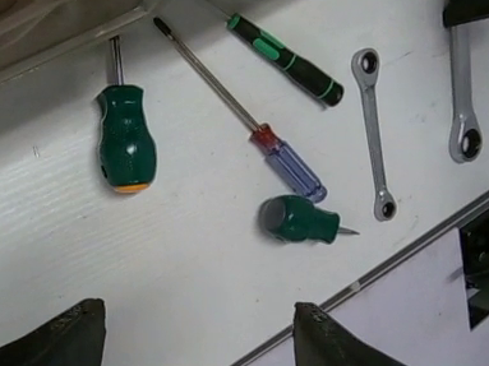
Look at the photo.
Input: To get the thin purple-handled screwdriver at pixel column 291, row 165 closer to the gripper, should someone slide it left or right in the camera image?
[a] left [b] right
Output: a
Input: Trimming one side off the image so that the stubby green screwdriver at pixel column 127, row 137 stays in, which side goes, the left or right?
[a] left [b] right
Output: b
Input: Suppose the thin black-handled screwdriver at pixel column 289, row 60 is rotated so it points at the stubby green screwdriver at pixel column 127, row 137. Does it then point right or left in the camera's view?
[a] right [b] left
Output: b
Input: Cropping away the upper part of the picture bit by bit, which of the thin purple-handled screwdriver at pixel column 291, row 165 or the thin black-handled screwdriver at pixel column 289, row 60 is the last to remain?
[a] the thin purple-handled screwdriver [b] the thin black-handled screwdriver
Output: a
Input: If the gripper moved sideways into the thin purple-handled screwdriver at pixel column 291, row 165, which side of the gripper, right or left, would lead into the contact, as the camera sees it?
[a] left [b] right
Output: b
